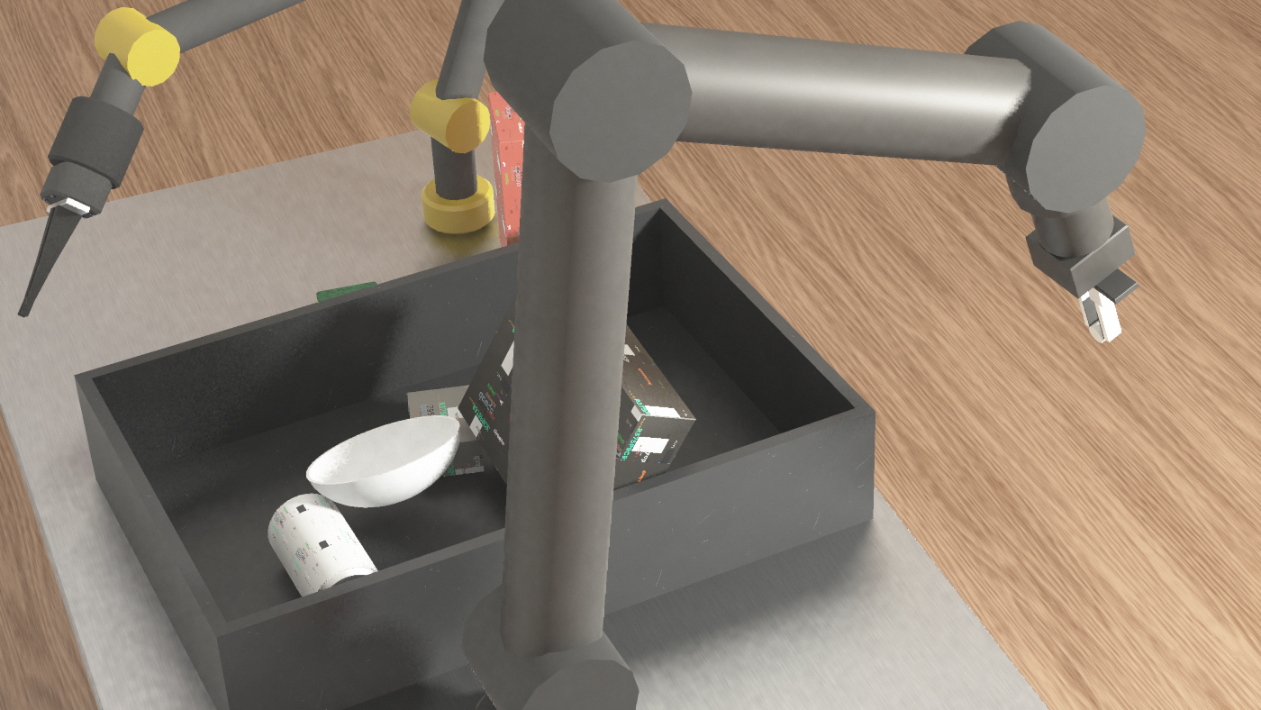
The span of the can from edge to edge is 0.07 m.
The direct distance between the bowl near column 385, row 456 and the can near column 316, row 544 works out to 0.16 m.
